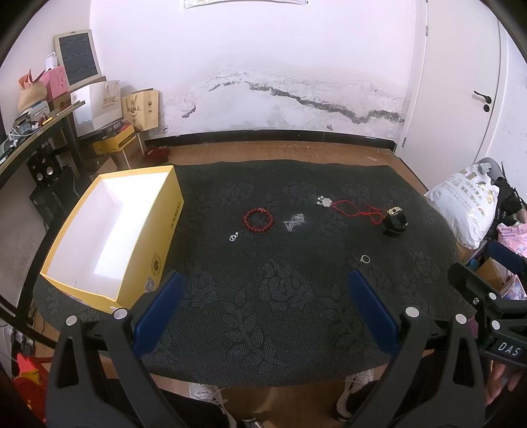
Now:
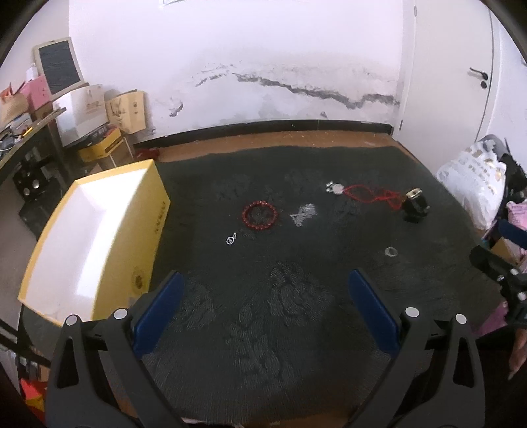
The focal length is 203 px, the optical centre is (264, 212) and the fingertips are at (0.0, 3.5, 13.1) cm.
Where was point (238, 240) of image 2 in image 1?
[239, 238]
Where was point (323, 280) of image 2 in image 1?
[307, 277]
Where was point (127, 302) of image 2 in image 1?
[146, 282]
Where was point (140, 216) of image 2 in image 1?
[161, 214]
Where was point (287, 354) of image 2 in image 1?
[270, 331]
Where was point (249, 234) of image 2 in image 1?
[248, 234]
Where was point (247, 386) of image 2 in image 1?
[236, 354]
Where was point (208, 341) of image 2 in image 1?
[208, 316]
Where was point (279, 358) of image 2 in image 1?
[263, 333]
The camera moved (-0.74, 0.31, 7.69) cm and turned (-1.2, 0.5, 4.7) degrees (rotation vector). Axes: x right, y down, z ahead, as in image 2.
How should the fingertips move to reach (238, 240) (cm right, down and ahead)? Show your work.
Match in image 1: (239, 238)
Lens distortion: small
With the camera's turn undone = (239, 238) rotated by (1.2, -0.5, -4.7) degrees = (239, 236)
Parallax in y = 236 - 240 = -4 px, too small to triangulate
Estimated depth ≈ 32.8 cm
Right of the camera = (x - centre x) * depth / focal length = (238 - 264) * 32.8 / 203 = -4.2 cm
Down from the camera = (y - centre y) * depth / focal length = (240 - 212) * 32.8 / 203 = 4.5 cm
From the fingertips = (right, down, depth) - fingertips = (-4.2, 4.5, 32.8) - (0.0, 3.5, 13.1) = (-4.2, 1.0, 19.7) cm
Between the fingers? no
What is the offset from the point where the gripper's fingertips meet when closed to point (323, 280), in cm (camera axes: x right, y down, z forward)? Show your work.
Match in image 1: (307, 277)
Lens distortion: too large to triangulate
Estimated depth ≈ 27.1 cm
Right of the camera ≈ 8.5 cm
Down from the camera ≈ 9.8 cm
From the fingertips = (right, down, depth) - fingertips = (8.5, 9.8, 27.1) - (0.0, 3.5, 13.1) = (8.5, 6.3, 14.0) cm
Between the fingers? no
